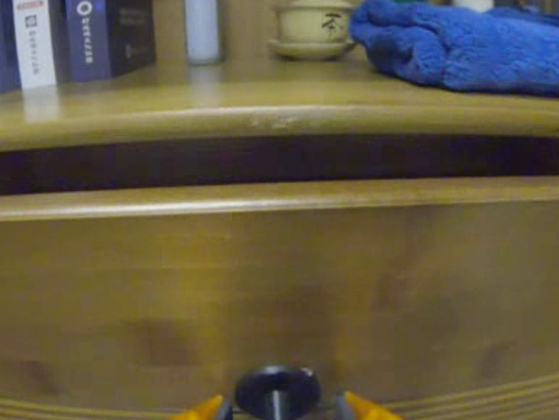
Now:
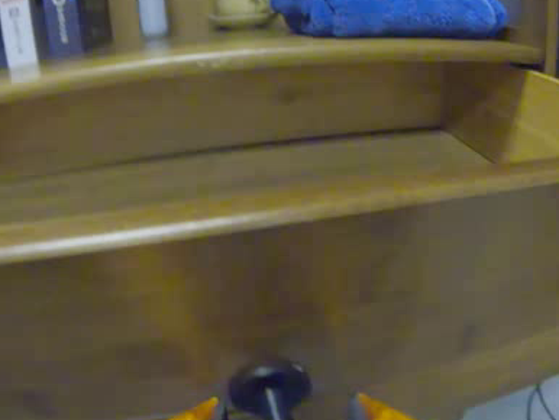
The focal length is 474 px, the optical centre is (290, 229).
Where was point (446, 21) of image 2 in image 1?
out of view
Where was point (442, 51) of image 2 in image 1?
out of view
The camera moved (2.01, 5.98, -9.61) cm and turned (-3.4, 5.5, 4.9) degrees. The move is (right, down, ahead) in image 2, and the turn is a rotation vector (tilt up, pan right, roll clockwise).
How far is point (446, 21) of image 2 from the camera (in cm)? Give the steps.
Same point in image 1: out of view, so can't triangulate
Estimated depth ≈ 33.4 cm
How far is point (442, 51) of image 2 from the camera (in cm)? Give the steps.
Same point in image 1: out of view, so can't triangulate
Estimated depth ≈ 31.2 cm
